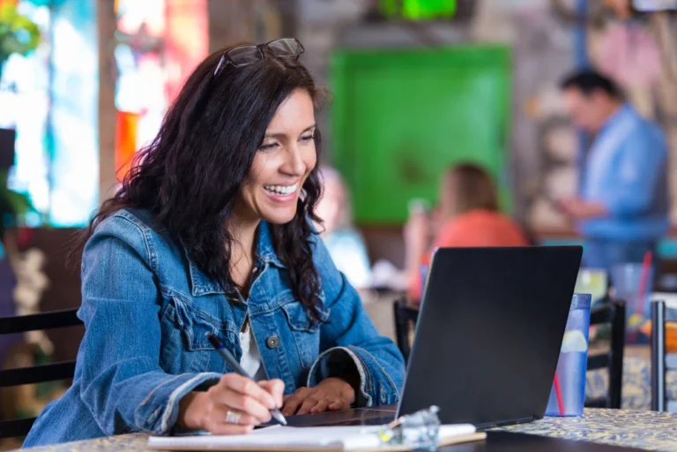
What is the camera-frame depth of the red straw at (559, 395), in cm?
235.4
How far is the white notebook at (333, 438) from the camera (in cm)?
188.9
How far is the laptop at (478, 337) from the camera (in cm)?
205.5
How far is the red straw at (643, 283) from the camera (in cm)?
499.6
